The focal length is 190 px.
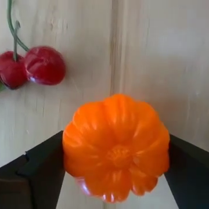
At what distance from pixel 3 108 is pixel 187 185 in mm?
122

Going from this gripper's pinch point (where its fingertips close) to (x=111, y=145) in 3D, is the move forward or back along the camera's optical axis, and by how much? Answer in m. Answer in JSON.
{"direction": "back", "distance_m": 0.025}

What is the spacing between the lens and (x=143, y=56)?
111 millimetres

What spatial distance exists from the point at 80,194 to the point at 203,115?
0.312 ft

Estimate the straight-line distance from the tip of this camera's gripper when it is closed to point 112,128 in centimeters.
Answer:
2.7

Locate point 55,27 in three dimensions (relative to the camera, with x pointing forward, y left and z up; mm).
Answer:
(116, 31, 48)

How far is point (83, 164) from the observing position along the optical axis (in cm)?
8.4

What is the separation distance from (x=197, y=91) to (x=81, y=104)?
6.9 centimetres

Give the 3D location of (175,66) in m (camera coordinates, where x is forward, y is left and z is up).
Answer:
(0.109, -0.040, 0.021)

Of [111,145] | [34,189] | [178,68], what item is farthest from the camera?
[178,68]

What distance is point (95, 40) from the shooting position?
0.114 metres

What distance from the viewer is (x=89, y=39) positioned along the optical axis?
0.114 meters

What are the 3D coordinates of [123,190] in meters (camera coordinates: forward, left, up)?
(0.086, -0.009, -0.039)

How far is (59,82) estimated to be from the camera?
0.110 m

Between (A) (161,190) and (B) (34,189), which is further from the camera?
(A) (161,190)

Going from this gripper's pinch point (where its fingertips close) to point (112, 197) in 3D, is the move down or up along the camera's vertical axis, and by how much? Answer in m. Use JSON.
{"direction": "down", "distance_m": 0.023}

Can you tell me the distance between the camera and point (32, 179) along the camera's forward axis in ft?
0.194

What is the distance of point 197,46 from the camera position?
10.6cm

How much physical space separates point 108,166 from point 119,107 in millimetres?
27

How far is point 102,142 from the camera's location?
0.083 m

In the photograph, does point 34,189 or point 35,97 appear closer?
point 34,189

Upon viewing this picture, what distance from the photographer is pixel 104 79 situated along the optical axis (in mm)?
116

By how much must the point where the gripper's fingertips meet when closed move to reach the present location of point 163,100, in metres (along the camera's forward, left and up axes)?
(0.003, -0.030, 0.022)

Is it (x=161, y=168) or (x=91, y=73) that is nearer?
(x=161, y=168)

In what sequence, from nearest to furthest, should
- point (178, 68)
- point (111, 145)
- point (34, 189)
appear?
1. point (34, 189)
2. point (111, 145)
3. point (178, 68)

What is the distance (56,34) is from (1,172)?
87 mm

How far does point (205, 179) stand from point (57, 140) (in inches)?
2.49
